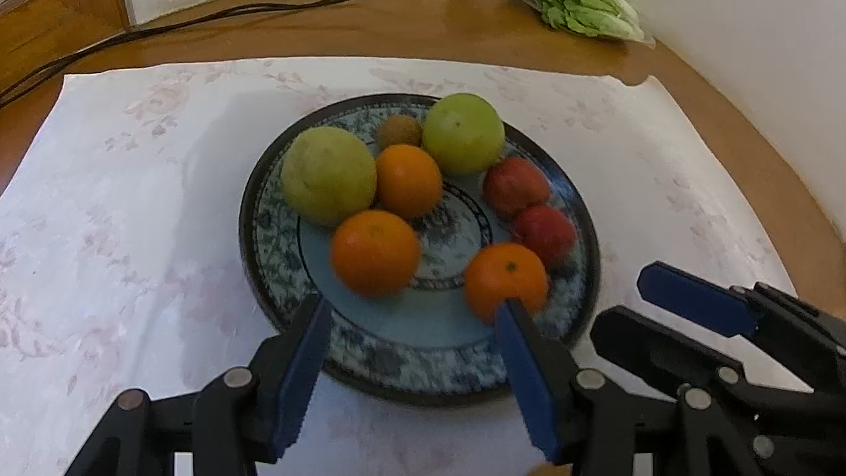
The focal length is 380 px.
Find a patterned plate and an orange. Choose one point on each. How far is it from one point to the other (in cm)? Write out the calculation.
Patterned plate: at (414, 346), depth ≈ 14.8 cm
Orange: at (372, 248), depth ≈ 14.1 cm
Gap across the image ≈ 4.4 cm
Depth gap = 14.8 - 14.1 = 0.7 cm
Distance = √(gap across the image² + depth gap²) = √(4.4² + 0.7²) = 4.5 cm
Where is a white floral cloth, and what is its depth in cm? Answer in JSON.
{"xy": [109, 281], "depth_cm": 13.7}
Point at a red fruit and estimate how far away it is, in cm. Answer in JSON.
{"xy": [542, 228], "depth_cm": 16.5}
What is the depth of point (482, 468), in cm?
12.3
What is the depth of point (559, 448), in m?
0.061
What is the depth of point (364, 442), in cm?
12.4
